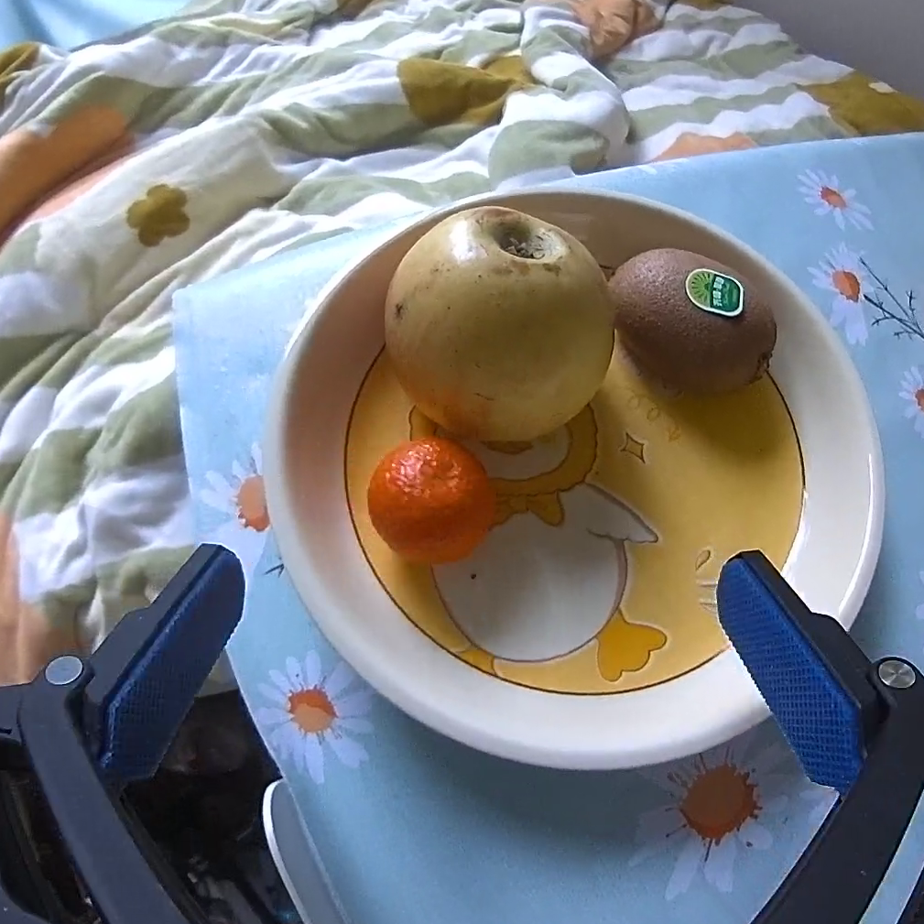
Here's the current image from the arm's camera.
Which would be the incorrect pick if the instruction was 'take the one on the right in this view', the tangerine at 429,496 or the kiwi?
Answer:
The tangerine
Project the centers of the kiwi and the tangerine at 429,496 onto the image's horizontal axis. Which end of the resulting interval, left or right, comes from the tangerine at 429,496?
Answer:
Left
